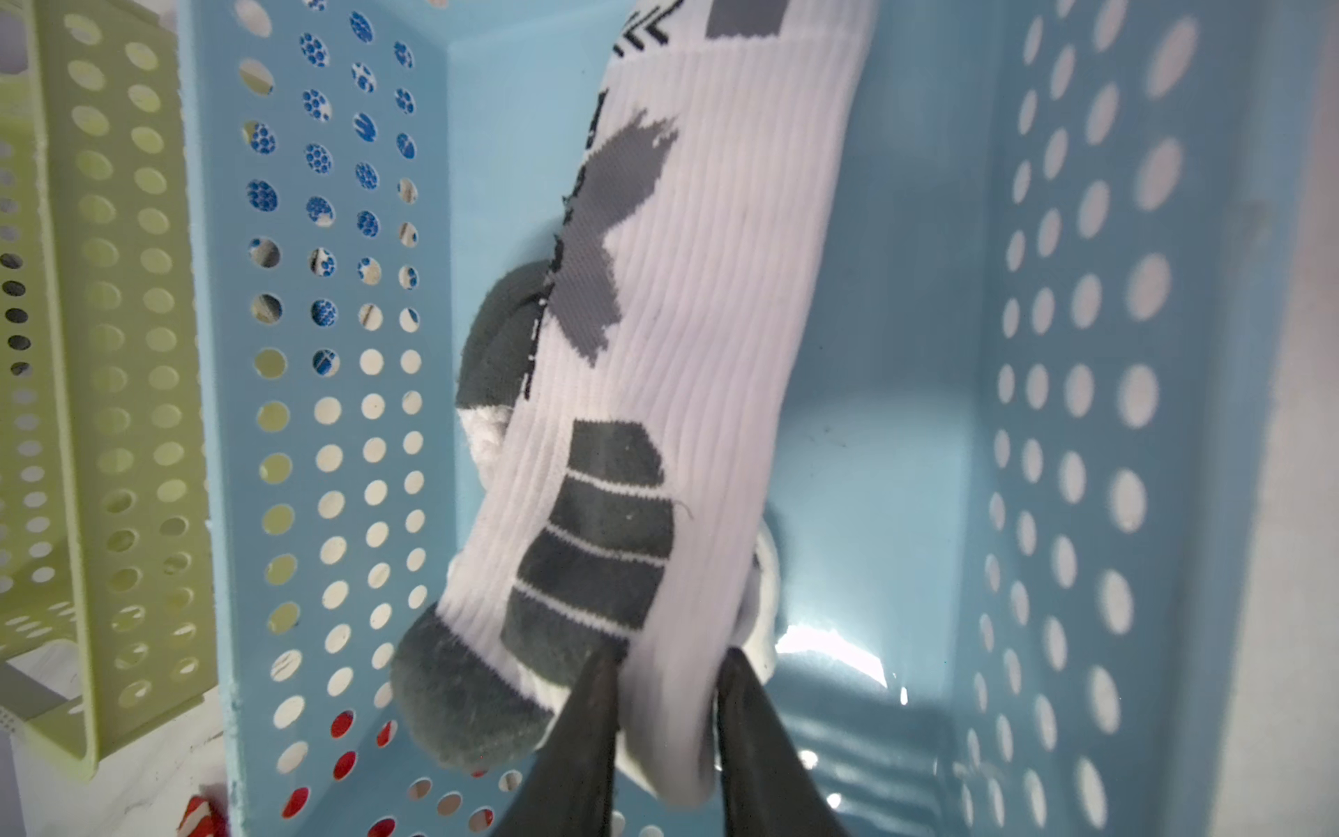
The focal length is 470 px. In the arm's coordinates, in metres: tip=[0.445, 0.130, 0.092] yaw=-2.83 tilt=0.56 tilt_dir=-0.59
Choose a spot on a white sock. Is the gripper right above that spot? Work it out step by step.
White sock: at (689, 326)
Where the gripper would land: (664, 677)
Gap right in the picture ≈ -0.004 m
Gap up in the picture ≈ 0.069 m
Picture right, in the arm's axes = (cos(yaw), sin(yaw)) = (cos(-2.83), sin(-2.83)) = (-0.952, -0.307)
Picture up, in the arm's axes = (-sin(yaw), cos(yaw)) = (0.307, -0.952)
Move = gap right × picture right + gap up × picture up = -0.004 × (-0.952, -0.307) + 0.069 × (0.307, -0.952) = (0.025, -0.064) m
Target = tip + move = (0.445, 0.130) + (0.025, -0.064) = (0.470, 0.066) m
Length of the move = √(0.025² + (-0.064)²) = 0.069 m
Lined up (within 0.02 m)? 0.069 ≥ 0.02, so no
